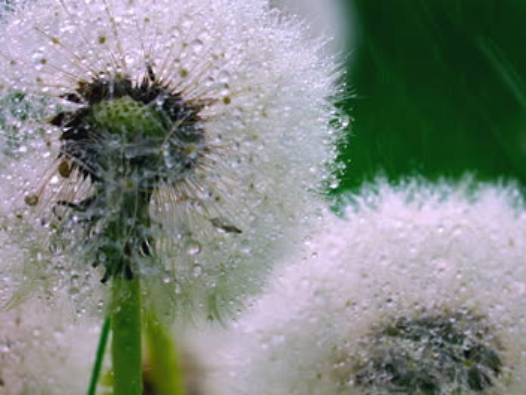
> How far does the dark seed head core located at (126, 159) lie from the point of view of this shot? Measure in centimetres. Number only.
16.3
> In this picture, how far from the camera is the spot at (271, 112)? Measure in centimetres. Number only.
16.8
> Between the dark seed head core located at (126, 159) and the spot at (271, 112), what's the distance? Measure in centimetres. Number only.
1.6
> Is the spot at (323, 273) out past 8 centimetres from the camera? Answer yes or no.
Yes
